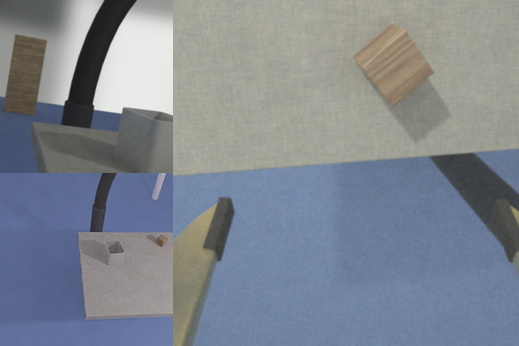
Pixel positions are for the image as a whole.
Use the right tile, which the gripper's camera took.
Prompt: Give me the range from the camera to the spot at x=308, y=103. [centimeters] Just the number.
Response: 34.4

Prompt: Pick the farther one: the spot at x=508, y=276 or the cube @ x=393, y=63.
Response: spot at x=508, y=276

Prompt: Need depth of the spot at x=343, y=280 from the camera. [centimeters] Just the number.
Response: 127.4

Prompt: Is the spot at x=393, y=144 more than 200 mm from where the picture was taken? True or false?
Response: true

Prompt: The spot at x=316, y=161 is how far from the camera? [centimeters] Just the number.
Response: 37.3

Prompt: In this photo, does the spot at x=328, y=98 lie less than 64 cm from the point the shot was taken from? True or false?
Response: true

